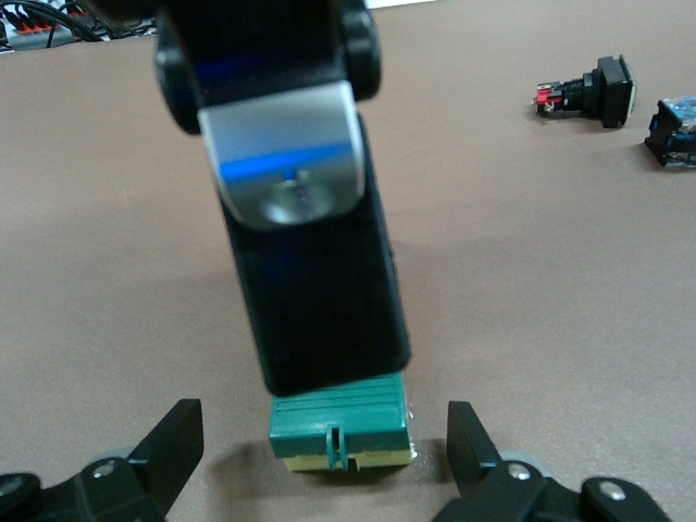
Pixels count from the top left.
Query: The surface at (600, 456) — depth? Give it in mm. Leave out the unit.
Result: 142
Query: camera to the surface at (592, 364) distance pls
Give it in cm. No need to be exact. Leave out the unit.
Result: 17
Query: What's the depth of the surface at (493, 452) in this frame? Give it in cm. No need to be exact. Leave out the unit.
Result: 12
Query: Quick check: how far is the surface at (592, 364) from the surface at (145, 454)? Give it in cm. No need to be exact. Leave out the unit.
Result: 16
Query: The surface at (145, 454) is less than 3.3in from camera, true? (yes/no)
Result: No
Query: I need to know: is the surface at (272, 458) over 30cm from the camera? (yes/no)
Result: No
